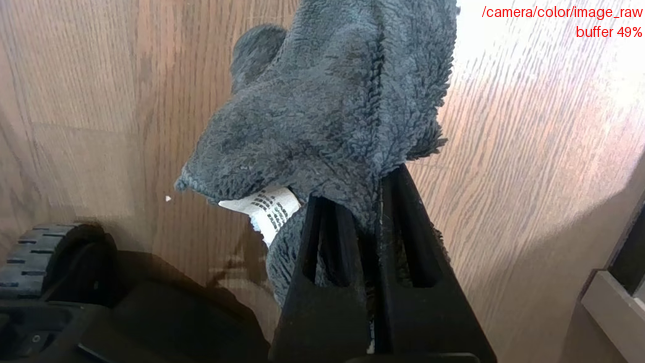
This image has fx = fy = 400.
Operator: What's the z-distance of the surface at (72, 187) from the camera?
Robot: 18.9 inches
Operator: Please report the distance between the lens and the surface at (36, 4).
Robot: 15.5 inches
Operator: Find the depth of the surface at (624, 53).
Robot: 15.4 inches
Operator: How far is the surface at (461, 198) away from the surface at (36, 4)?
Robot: 19.3 inches
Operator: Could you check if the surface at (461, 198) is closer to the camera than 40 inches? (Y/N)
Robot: Y
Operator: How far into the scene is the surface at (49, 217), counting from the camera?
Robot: 19.7 inches
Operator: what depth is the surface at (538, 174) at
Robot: 17.5 inches
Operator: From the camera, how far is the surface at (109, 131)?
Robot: 17.6 inches
